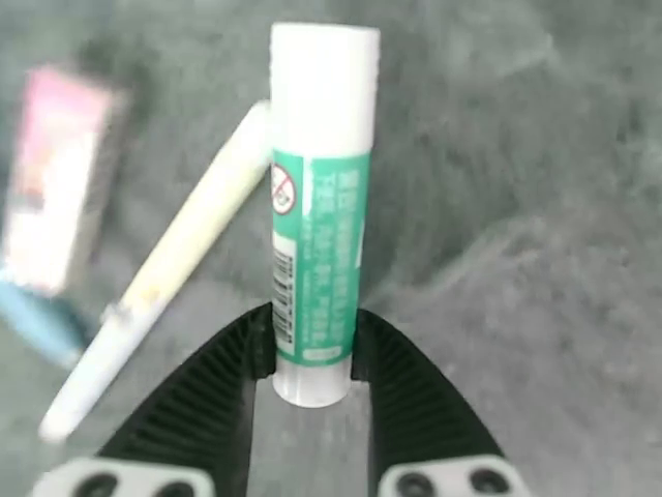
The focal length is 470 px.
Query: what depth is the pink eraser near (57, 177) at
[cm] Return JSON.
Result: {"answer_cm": 11.4}
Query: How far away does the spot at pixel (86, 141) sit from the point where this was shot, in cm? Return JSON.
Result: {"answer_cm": 11.1}
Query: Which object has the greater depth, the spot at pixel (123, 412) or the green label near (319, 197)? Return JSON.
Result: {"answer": "spot at pixel (123, 412)"}
